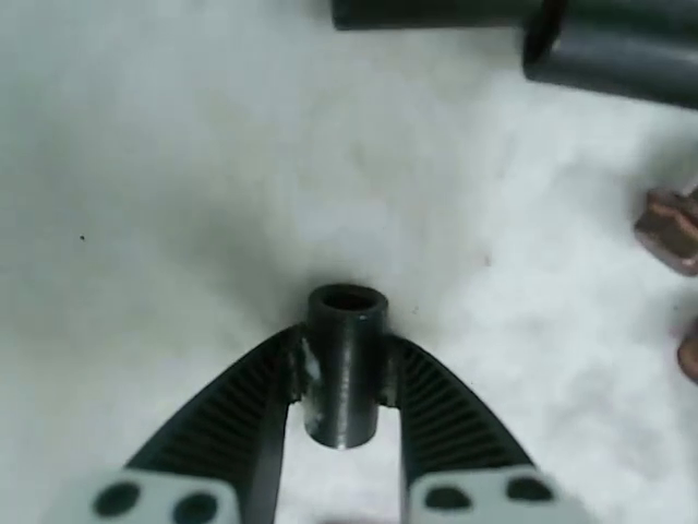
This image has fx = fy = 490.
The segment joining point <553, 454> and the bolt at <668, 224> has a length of 2.6 in.
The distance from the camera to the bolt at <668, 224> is 3.4 in.
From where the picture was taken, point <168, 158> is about 3.9 in away.
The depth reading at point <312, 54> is 3.6 in.
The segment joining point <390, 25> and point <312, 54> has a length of 0.7 in.
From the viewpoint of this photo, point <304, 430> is 4.9 in away.
